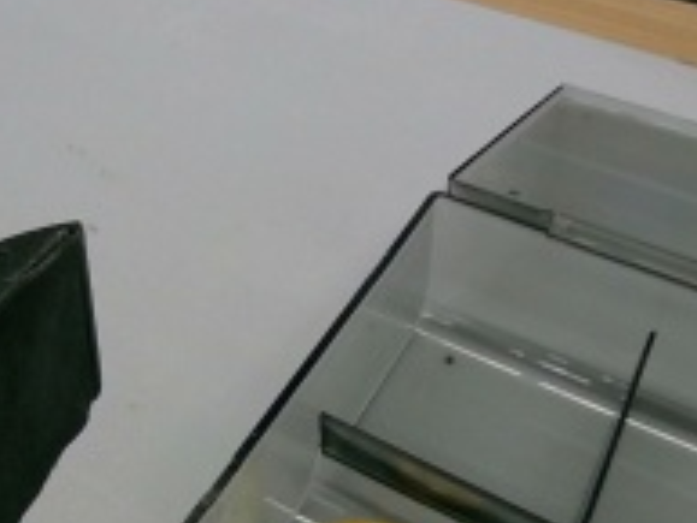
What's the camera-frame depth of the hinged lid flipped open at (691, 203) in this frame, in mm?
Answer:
roughly 255 millimetres
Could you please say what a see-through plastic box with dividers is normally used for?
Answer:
It is normally used for storing and sorting small items in separate compartments.
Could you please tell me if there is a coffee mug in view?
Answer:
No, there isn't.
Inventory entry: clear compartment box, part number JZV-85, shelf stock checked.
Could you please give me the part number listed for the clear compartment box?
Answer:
JZV-85
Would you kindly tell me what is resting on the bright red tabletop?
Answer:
The surface is pale grey or white, not red; a clear plastic box is on it.
